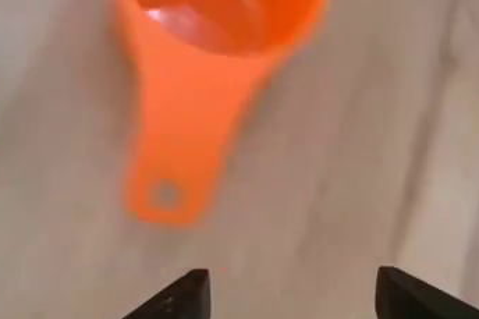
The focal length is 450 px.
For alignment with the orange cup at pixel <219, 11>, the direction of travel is left.
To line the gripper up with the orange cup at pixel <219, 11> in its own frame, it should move 2.6cm to the left and 7.0cm up.
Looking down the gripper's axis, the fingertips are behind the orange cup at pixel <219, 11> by 12.7cm.
